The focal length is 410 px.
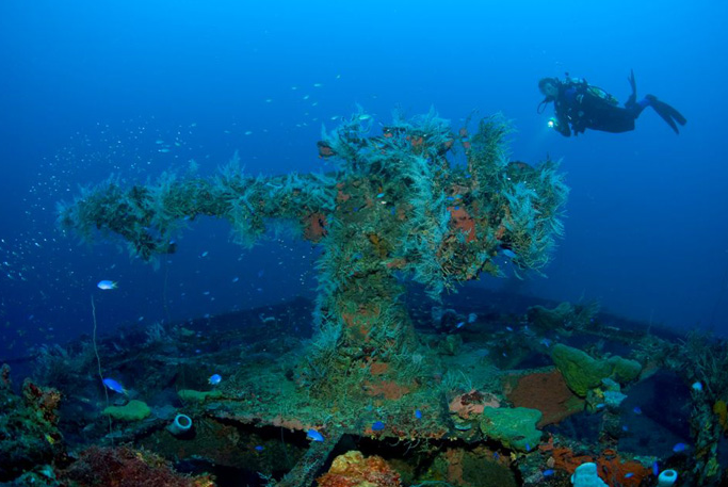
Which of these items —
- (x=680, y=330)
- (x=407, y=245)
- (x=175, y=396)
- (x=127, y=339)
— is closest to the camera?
(x=407, y=245)

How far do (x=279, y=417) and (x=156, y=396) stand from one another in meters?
4.60

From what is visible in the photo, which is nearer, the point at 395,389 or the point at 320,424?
the point at 320,424

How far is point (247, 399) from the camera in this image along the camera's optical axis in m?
5.60

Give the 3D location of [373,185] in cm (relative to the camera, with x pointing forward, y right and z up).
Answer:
(621, 15, 87)

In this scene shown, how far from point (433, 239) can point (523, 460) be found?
276 centimetres

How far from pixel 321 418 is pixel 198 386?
3.95 m

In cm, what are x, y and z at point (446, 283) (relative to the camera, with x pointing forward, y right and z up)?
(564, 113, -56)

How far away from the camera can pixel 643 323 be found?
13593 mm

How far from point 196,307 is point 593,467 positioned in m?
65.9

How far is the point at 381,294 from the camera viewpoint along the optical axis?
6.20 meters

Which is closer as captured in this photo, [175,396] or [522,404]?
[522,404]

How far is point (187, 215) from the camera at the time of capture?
6.30m

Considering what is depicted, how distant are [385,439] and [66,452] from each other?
3.18m

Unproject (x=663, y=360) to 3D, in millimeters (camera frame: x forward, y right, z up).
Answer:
(6824, 4985, -1952)

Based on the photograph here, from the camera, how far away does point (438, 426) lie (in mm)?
4763

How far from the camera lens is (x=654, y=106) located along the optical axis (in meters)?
14.2

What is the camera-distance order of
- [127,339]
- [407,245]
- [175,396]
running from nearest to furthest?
[407,245], [175,396], [127,339]

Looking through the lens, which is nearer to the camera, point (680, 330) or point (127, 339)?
point (127, 339)

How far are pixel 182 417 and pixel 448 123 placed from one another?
532cm

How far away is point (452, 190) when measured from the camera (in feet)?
18.5

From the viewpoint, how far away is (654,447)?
331 inches

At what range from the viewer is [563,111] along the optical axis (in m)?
13.1
